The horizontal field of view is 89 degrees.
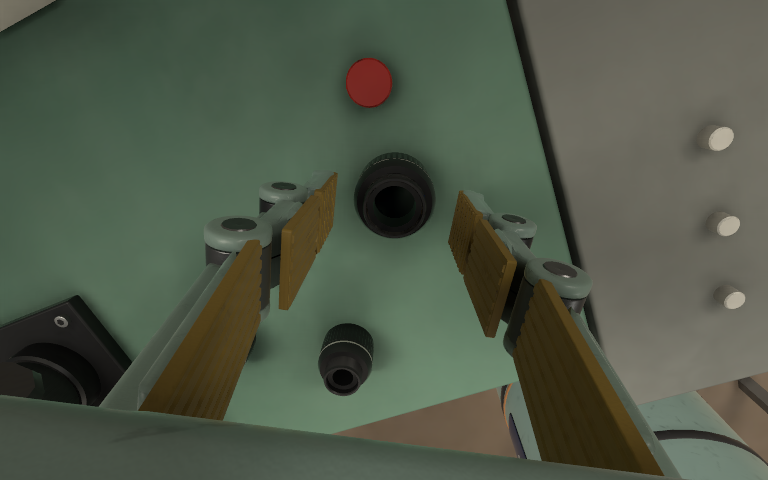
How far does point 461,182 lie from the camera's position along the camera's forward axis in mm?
258

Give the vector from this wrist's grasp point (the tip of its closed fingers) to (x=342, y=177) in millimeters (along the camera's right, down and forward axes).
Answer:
(-33, -33, 59)

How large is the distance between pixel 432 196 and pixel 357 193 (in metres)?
0.045

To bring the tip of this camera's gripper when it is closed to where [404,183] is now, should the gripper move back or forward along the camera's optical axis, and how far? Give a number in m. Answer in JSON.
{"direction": "forward", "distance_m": 0.021}

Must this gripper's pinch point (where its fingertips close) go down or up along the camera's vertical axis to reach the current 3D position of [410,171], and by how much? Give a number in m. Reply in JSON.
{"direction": "up", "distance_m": 0.031}

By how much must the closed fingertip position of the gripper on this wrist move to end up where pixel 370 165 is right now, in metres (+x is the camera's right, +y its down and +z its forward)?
(-0.014, -0.036, 0.037)

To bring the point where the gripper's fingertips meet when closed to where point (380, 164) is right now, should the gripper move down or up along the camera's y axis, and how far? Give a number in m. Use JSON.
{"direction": "up", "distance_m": 0.035}

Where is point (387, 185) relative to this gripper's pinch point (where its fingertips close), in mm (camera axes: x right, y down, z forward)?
(-3, -22, 22)

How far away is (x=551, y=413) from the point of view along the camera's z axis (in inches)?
3.75

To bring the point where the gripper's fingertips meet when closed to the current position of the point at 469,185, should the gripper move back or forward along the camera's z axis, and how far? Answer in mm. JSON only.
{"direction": "forward", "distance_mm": 58}

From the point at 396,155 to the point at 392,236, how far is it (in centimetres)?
5.2

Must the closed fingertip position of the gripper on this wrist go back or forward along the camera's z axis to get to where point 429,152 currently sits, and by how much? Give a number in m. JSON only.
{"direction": "forward", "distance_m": 0.051}

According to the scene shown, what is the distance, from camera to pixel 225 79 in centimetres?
23.8

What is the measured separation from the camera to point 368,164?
0.246 metres

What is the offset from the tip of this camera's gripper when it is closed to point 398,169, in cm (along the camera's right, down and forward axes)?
(0.3, -3.2, 2.5)

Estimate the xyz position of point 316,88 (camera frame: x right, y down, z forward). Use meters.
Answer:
(-0.041, -0.093, 0.238)

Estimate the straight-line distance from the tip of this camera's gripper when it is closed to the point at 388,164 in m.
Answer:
0.043

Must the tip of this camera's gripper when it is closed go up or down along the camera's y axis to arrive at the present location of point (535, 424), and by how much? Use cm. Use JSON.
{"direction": "down", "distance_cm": 5.8}

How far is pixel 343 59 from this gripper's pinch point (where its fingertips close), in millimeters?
108

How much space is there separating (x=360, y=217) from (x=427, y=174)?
0.048 meters
